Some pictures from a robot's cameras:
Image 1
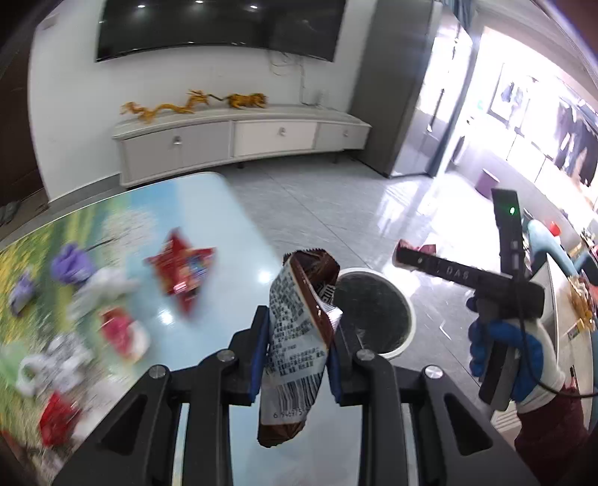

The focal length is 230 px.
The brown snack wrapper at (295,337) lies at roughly 9.4 cm from the camera.
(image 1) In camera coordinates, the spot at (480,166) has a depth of 267.9 cm.
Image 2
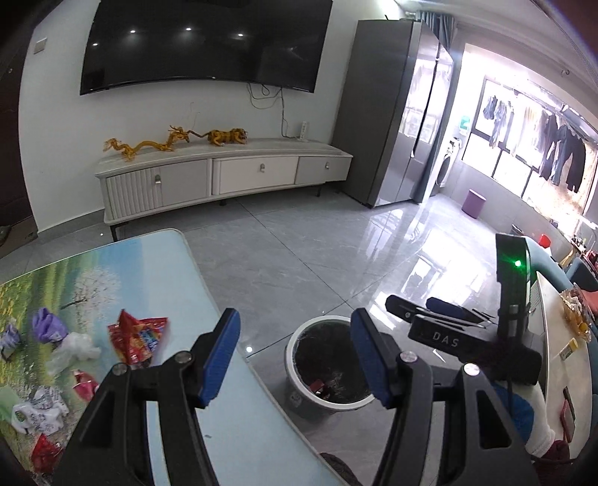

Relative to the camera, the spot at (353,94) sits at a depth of 158.9 cm.
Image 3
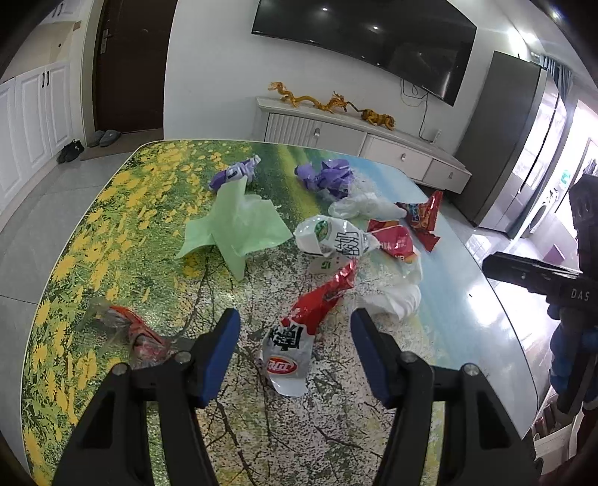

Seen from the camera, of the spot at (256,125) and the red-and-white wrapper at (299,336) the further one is the spot at (256,125).
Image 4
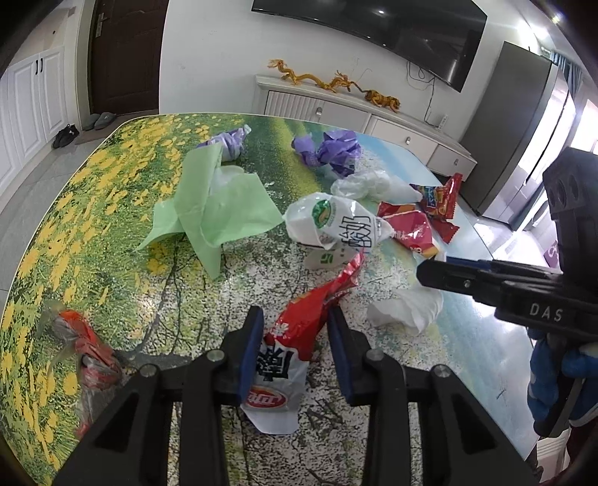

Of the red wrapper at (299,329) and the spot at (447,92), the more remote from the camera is the spot at (447,92).
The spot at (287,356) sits 10.0 cm from the camera.
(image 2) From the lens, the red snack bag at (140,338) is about 20.4 cm away.
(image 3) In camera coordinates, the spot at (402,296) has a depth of 17.8 cm.
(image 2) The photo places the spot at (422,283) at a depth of 120.8 cm.
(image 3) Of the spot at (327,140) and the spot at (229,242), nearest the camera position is the spot at (229,242).
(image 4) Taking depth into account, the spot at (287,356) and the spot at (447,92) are 209.2 cm apart.
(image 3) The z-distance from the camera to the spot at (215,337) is 8.7 cm.
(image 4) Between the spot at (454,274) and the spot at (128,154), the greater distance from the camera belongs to the spot at (128,154).
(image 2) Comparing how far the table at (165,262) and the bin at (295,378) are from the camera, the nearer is the table.
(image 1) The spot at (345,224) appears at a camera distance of 118.7 cm.
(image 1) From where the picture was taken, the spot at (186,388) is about 6.1 cm away.
